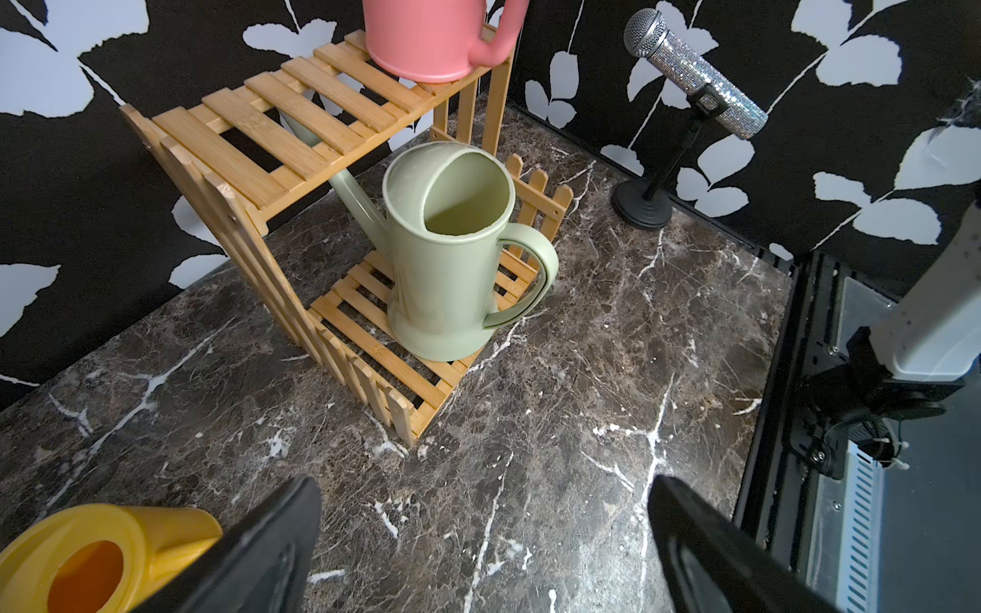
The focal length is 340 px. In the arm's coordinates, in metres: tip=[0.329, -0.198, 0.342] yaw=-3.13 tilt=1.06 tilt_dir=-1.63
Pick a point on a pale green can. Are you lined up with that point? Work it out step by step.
Pale green can: pixel (445, 265)
Spot straight below the gripper: (447, 526)
Offset right in the picture ≈ -0.016 m
Offset up in the picture ≈ 0.170 m
Picture right, in the arm's axes = (cos(yaw), sin(yaw)) = (cos(-3.13), sin(-3.13)) = (-1.000, -0.012)
Picture up, in the arm's axes = (-sin(yaw), cos(yaw)) = (0.012, -1.000)
Move = offset right × picture right + offset up × picture up = -0.016 × (-1.000, -0.012) + 0.170 × (0.012, -1.000) = (0.018, -0.170) m
New position = tip + move = (0.329, -0.198) + (0.018, -0.170) = (0.347, -0.368) m
Length of the move = √(0.018² + (-0.170)²) = 0.171 m
Lined up (within 0.02 m)? 0.171 ≥ 0.02, so no
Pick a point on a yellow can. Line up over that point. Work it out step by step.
Yellow can: pixel (106, 558)
Spot straight below the gripper: (447, 526)
Offset right in the picture ≈ -0.244 m
Offset up in the picture ≈ -0.021 m
Picture right, in the arm's axes = (cos(yaw), sin(yaw)) = (cos(-3.13), sin(-3.13)) = (-1.000, -0.012)
Picture up, in the arm's axes = (-sin(yaw), cos(yaw)) = (0.012, -1.000)
Move = offset right × picture right + offset up × picture up = -0.244 × (-1.000, -0.012) + (-0.021) × (0.012, -1.000) = (0.244, 0.024) m
New position = tip + move = (0.329, -0.198) + (0.244, 0.024) = (0.573, -0.174) m
Length of the move = √(0.244² + 0.024²) = 0.245 m
Lined up before moving (within 0.02 m)? 0.245 ≥ 0.02, so no
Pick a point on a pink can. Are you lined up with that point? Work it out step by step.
Pink can: pixel (424, 37)
Spot straight below the gripper: (447, 526)
Offset right in the picture ≈ -0.040 m
Offset up in the picture ≈ 0.271 m
Picture right, in the arm's axes = (cos(yaw), sin(yaw)) = (cos(-3.13), sin(-3.13)) = (-1.000, -0.012)
Picture up, in the arm's axes = (-sin(yaw), cos(yaw)) = (0.012, -1.000)
Move = offset right × picture right + offset up × picture up = -0.040 × (-1.000, -0.012) + 0.271 × (0.012, -1.000) = (0.043, -0.271) m
New position = tip + move = (0.329, -0.198) + (0.043, -0.271) = (0.372, -0.469) m
Length of the move = √(0.043² + (-0.271)²) = 0.274 m
Lined up (within 0.02 m)? 0.274 ≥ 0.02, so no
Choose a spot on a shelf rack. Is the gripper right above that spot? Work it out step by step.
Shelf rack: pixel (273, 136)
Spot straight below the gripper: (447, 526)
Offset right in the picture ≈ -0.130 m
Offset up in the picture ≈ 0.193 m
Picture right, in the arm's axes = (cos(yaw), sin(yaw)) = (cos(-3.13), sin(-3.13)) = (-1.000, -0.012)
Picture up, in the arm's axes = (-sin(yaw), cos(yaw)) = (0.012, -1.000)
Move = offset right × picture right + offset up × picture up = -0.130 × (-1.000, -0.012) + 0.193 × (0.012, -1.000) = (0.132, -0.191) m
New position = tip + move = (0.329, -0.198) + (0.132, -0.191) = (0.461, -0.389) m
Length of the move = √(0.132² + (-0.191)²) = 0.232 m
Lined up (within 0.02 m)? 0.232 ≥ 0.02, so no
